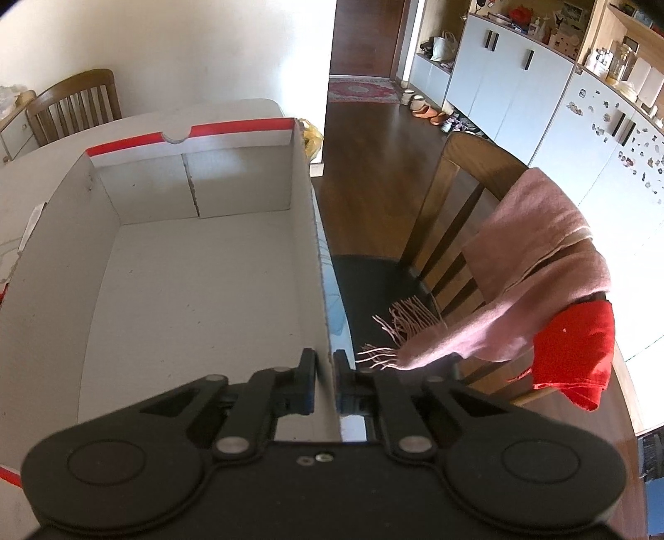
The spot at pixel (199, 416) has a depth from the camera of 66mm.
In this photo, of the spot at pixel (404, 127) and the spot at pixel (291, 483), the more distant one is the spot at pixel (404, 127).
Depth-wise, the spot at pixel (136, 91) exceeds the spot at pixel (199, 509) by 849mm.
